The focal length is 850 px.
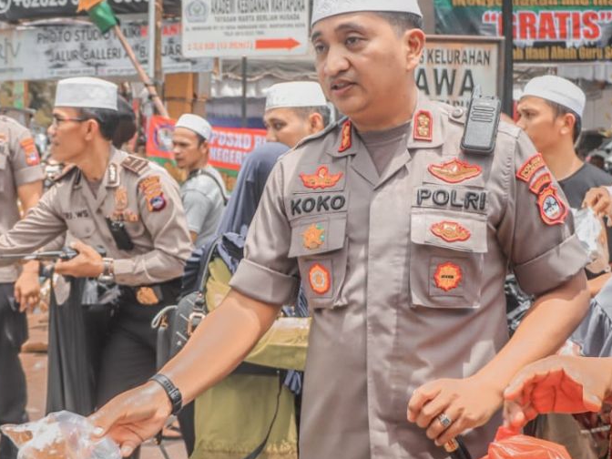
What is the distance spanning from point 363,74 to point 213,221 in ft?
11.9

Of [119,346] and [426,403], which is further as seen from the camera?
[119,346]

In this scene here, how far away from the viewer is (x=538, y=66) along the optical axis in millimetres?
17939

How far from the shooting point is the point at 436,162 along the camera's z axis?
96.0 inches

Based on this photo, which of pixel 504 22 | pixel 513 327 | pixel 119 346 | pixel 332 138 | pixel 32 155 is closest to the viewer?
pixel 332 138

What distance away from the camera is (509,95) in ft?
25.3

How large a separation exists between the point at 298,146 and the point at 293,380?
1085 mm

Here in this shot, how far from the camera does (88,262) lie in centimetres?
415

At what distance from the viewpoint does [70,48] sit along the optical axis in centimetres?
1468

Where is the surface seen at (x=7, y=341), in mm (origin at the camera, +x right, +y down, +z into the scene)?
(-1875, 706, 5244)

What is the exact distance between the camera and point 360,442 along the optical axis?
2386 millimetres

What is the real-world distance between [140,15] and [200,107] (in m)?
1.91

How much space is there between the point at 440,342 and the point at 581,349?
1112mm

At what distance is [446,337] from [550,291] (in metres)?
0.33

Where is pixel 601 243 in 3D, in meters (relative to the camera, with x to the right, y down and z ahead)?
(1.43, 0.07, 4.34)

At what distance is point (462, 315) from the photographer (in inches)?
92.9

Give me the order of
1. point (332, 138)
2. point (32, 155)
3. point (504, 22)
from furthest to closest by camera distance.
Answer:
1. point (504, 22)
2. point (32, 155)
3. point (332, 138)

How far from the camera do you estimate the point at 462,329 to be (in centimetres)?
237

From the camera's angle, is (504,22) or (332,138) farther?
(504,22)

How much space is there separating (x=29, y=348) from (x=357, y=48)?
21.9 feet

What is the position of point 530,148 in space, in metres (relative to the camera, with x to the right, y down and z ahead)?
(0.63, -0.23, 2.47)

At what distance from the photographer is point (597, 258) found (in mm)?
4294

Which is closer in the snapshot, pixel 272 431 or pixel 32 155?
pixel 272 431
